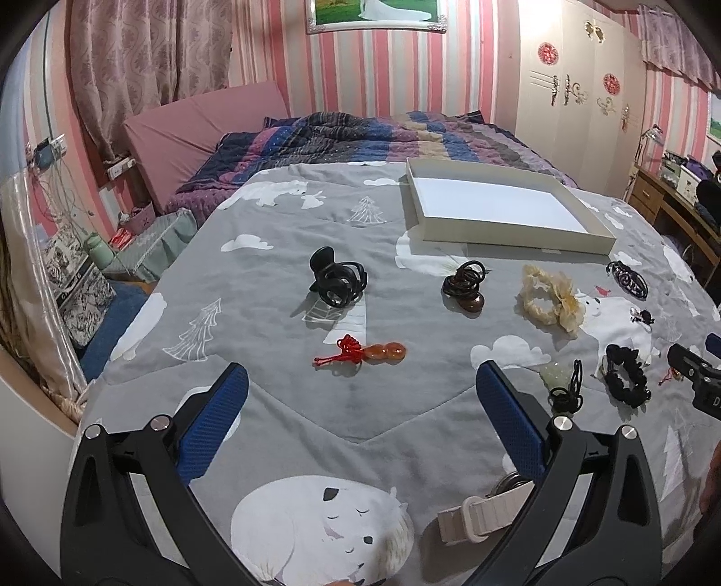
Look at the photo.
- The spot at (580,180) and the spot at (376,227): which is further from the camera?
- the spot at (580,180)
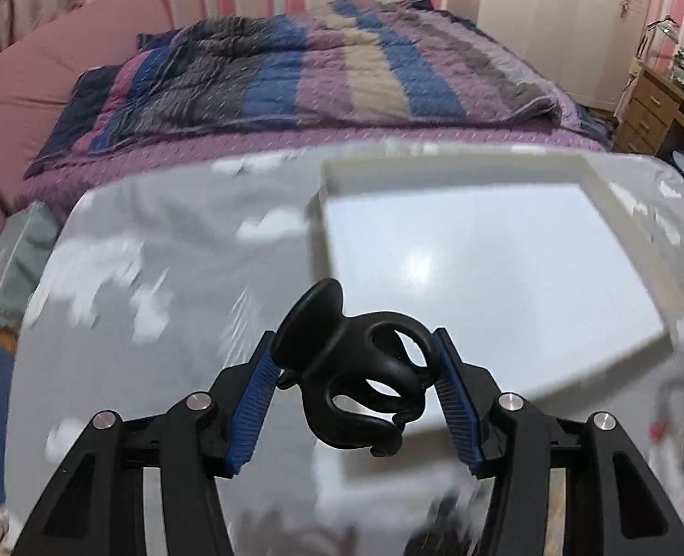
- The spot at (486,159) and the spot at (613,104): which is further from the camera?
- the spot at (613,104)
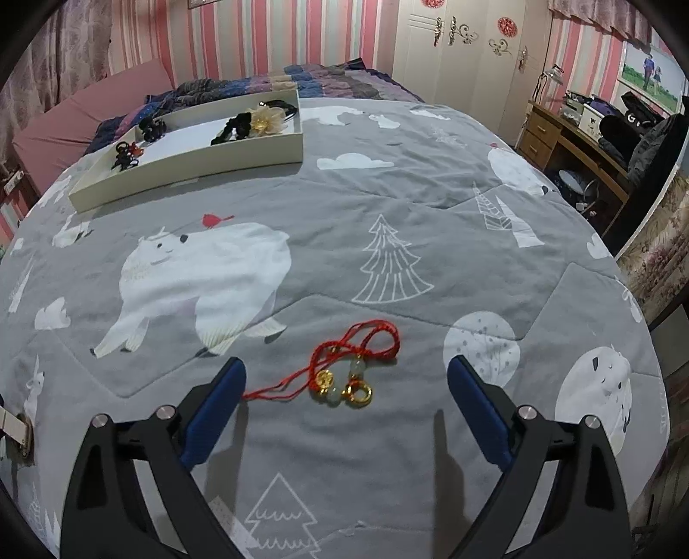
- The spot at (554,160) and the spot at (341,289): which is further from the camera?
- the spot at (554,160)
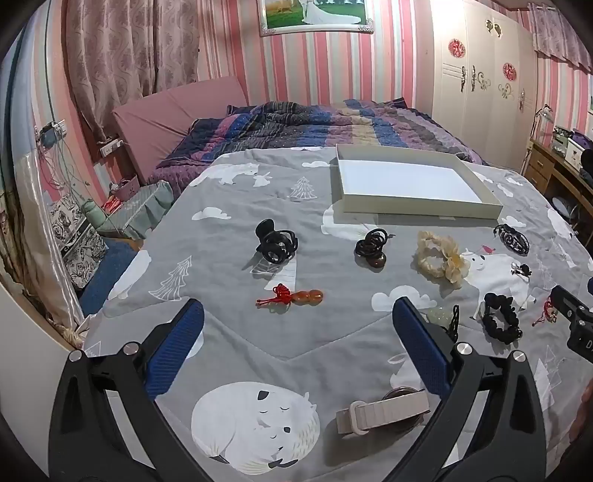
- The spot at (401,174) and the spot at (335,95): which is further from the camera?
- the spot at (335,95)
